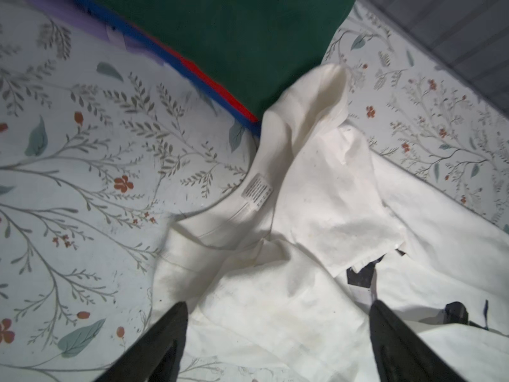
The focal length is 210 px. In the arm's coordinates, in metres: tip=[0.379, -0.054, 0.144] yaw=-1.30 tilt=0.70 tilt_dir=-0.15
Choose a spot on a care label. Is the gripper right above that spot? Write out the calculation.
Care label: at (257, 193)
Where the gripper would land: (240, 275)
Gap right in the image ≈ 0.023 m
Gap up in the image ≈ 0.071 m
Image right, in the arm's axes = (cos(yaw), sin(yaw)) = (cos(-1.30), sin(-1.30)) = (0.267, -0.964)
Image up, in the arm's axes = (-sin(yaw), cos(yaw)) = (0.964, 0.267)
Move = gap right × image right + gap up × image up = 0.023 × (0.267, -0.964) + 0.071 × (0.964, 0.267) = (0.075, -0.003) m
New position = tip + move = (0.379, -0.054) + (0.075, -0.003) = (0.454, -0.057) m
Distance to move = √(0.075² + (-0.003)²) = 0.075 m
Lined up (within 0.02 m)? 0.075 ≥ 0.02, so no
